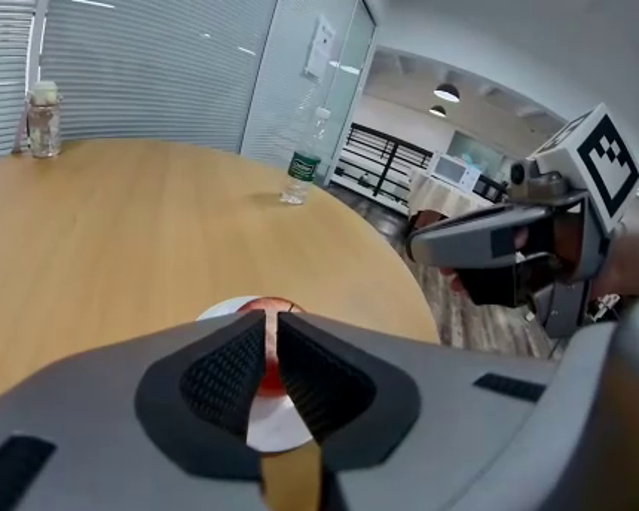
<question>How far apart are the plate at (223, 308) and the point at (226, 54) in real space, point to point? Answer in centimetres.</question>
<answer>115.8</answer>
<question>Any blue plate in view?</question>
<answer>No.</answer>
